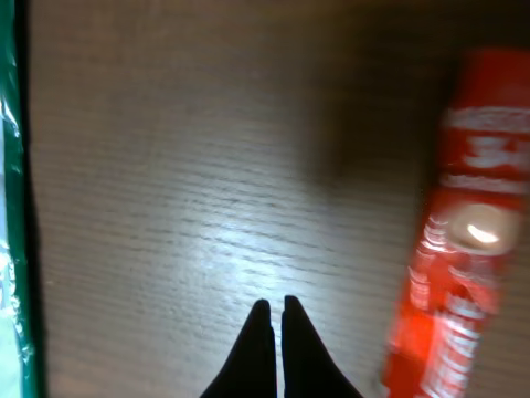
Prompt: how much further does the gripper need to advance to be level with the red stick packet near (520, 84)
(in inches)
Response: 1.2

Prompt: Work out how much the end effector should move sideways and vertically to point at the red stick packet near (520, 84). (in inches) Count right and up as positive.
Response: 2.7, 2.3

